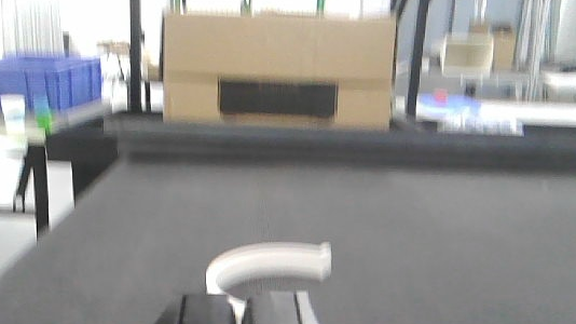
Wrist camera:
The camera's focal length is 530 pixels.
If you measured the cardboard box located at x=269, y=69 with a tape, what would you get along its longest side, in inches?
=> about 18.3 in
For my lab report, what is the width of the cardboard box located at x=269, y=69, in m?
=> about 0.219 m
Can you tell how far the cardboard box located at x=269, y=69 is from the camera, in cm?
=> about 107.8 cm
